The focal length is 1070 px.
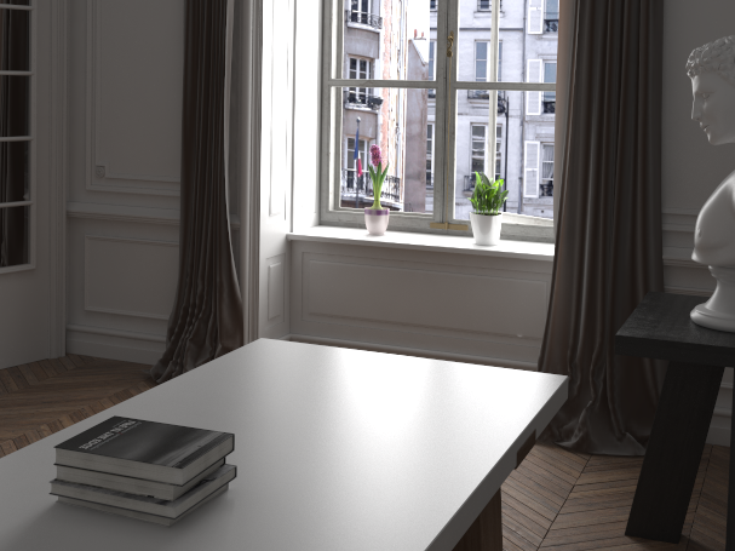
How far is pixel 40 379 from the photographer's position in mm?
5374

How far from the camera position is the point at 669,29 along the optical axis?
4455 millimetres

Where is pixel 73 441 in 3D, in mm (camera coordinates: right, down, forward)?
(-525, 292, 1963)

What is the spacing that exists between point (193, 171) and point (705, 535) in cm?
290

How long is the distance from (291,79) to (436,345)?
5.10 ft

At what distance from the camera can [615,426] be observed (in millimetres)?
4572

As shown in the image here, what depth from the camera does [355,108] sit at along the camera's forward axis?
8613 millimetres

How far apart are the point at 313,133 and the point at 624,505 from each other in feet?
8.80

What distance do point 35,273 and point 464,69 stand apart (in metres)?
4.09

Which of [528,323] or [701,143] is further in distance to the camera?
[528,323]

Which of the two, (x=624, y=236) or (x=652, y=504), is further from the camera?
(x=624, y=236)

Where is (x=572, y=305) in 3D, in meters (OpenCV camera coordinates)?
(0.88, 0.13, 4.68)

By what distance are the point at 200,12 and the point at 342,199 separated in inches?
145

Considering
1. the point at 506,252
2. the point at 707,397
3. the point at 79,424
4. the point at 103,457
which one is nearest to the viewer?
the point at 103,457

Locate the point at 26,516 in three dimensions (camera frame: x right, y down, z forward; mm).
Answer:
(-586, 409, 1905)

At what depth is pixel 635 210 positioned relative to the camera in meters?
4.55

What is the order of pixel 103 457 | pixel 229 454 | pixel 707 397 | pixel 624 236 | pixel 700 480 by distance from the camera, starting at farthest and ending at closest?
pixel 624 236 > pixel 700 480 > pixel 707 397 > pixel 229 454 > pixel 103 457

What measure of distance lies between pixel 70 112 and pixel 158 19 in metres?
0.73

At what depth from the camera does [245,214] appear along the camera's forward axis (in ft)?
17.4

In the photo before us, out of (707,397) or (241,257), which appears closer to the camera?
(707,397)

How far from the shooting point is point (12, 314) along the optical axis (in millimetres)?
5535

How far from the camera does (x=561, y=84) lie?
4.56 metres

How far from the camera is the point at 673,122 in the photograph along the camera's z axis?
452 centimetres
